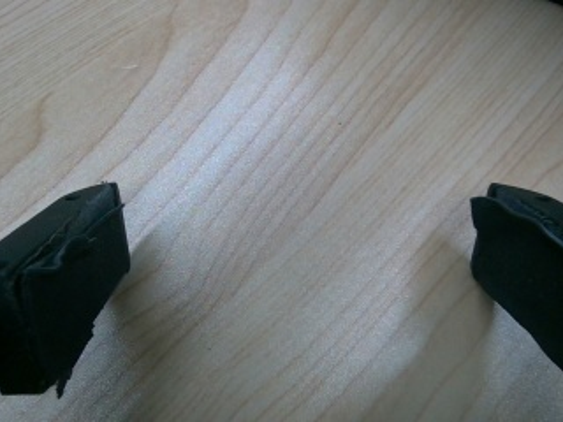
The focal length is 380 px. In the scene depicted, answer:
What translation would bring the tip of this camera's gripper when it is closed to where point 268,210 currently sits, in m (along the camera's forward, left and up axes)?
(-0.005, 0.006, -0.004)

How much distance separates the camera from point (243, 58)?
12.4 centimetres

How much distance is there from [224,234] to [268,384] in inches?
1.48

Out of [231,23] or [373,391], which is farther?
[231,23]

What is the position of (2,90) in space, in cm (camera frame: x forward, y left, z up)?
(11.6, 8.7, 3.8)

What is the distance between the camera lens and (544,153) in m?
0.112

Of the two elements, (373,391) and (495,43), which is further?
(495,43)

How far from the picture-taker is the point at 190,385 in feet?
0.279

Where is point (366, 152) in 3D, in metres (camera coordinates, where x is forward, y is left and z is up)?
(0.111, -0.025, 0.017)

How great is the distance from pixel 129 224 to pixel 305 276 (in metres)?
0.048

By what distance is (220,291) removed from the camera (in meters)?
0.094

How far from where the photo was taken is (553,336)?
0.228 ft

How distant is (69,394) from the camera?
8.4cm

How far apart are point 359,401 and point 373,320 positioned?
18 mm

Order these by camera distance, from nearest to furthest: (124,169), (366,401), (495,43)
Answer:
(366,401)
(124,169)
(495,43)

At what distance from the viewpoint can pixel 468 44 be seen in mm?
128

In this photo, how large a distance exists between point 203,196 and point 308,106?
0.140ft

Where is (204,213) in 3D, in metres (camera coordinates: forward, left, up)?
(0.102, 0.021, -0.001)

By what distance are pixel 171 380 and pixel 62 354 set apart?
0.098ft

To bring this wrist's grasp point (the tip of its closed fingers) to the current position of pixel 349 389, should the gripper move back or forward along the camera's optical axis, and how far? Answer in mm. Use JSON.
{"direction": "back", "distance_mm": 22}

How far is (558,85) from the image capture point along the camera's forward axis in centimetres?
12.2

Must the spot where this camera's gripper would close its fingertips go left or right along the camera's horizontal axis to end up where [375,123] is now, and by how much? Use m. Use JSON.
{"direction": "right", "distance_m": 0.025}

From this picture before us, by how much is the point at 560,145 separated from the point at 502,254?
5.7 centimetres

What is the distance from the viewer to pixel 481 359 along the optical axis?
8.9cm

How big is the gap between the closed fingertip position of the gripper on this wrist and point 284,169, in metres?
0.007

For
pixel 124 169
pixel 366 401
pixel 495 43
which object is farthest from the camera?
pixel 495 43

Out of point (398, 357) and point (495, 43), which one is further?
point (495, 43)
